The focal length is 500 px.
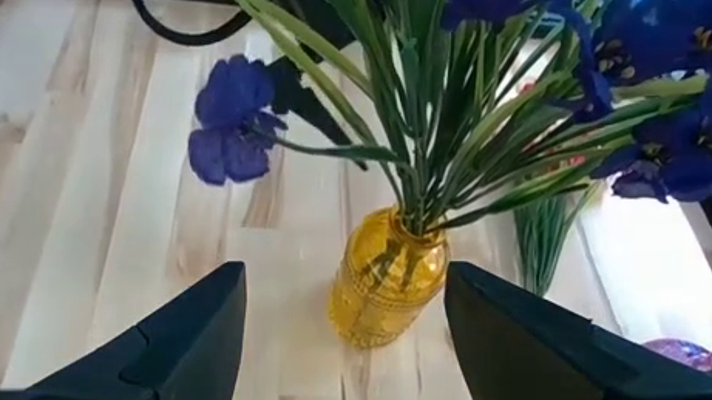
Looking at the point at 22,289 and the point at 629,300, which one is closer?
the point at 22,289

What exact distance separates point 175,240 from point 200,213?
0.030 meters

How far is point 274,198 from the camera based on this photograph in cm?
41.8

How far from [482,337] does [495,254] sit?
356mm

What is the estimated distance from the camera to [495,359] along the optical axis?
8.7cm

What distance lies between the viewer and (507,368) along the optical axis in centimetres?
8.3

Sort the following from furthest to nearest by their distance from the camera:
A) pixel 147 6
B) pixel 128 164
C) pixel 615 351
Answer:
pixel 147 6
pixel 128 164
pixel 615 351

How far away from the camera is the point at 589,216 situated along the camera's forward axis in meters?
0.479

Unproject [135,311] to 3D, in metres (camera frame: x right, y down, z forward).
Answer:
(-0.157, 0.079, 0.342)

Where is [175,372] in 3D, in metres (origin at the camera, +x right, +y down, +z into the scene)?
(-0.023, 0.022, 0.062)

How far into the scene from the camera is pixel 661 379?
2.48 inches

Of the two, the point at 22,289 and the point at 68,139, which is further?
the point at 68,139

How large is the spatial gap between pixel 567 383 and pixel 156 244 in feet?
1.165

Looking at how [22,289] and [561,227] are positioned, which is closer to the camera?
[22,289]

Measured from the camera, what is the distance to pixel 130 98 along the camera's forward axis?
44.6cm

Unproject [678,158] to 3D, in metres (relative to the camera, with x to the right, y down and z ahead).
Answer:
(0.091, -0.012, 0.150)

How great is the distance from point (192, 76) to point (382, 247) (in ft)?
0.986

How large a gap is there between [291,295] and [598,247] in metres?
0.276

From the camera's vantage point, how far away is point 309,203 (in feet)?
1.388

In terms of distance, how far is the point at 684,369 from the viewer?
6.6 centimetres

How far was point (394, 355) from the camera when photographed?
366 millimetres

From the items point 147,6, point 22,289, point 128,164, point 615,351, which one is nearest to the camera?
point 615,351

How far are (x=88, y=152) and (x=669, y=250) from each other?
51.8cm
